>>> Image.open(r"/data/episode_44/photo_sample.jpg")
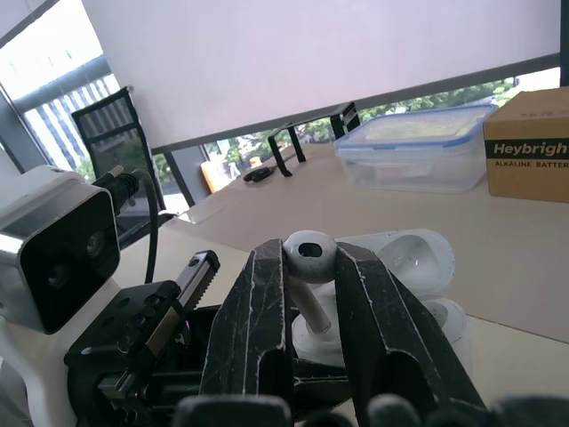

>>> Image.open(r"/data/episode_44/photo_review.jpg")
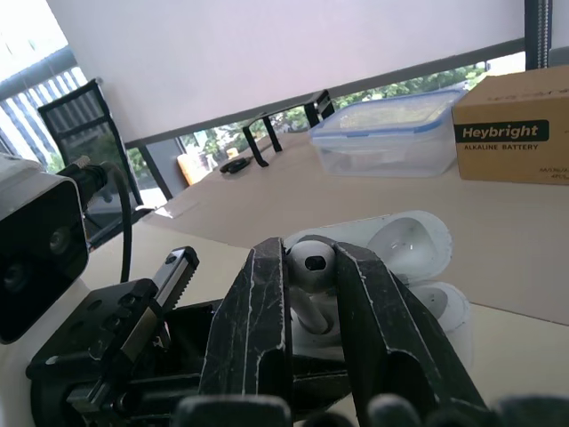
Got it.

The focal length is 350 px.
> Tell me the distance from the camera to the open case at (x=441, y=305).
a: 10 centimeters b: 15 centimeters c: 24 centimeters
a
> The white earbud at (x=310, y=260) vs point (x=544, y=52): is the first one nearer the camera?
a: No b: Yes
b
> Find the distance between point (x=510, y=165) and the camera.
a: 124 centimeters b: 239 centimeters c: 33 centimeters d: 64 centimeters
c
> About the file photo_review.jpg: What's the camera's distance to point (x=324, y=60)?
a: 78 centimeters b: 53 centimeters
a
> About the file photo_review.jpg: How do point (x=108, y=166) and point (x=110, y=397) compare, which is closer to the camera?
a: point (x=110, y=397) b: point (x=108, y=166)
a
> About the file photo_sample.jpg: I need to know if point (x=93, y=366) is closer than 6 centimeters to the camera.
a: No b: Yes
a
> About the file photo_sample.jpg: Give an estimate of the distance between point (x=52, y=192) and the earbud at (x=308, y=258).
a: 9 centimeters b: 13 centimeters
a
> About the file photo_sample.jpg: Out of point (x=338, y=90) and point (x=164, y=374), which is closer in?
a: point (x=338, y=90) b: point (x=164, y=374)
b
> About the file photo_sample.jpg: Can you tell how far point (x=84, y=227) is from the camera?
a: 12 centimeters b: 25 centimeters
a
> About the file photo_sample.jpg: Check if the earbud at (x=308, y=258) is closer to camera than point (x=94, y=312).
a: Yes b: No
a
